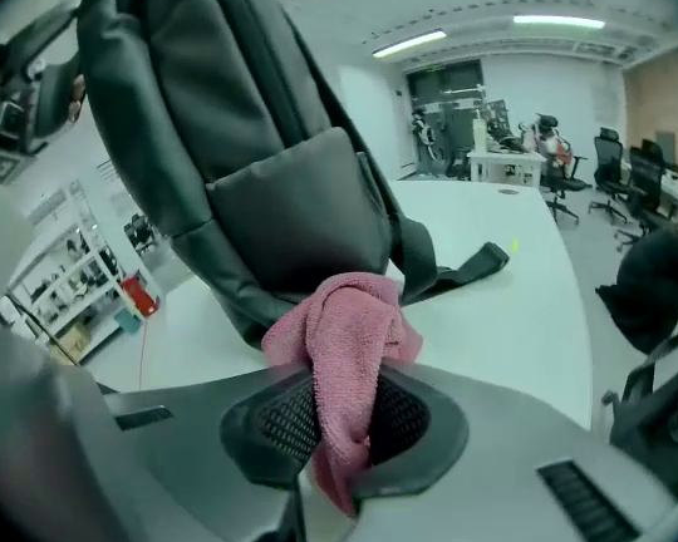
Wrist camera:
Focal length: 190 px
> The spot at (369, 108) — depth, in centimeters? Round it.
288cm.
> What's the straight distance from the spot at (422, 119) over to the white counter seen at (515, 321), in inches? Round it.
214in.
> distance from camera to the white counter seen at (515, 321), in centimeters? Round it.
14cm.
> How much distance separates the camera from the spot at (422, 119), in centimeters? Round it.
362cm.
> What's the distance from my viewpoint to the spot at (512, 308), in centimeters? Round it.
15cm.
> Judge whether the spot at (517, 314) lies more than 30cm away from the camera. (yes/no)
No.
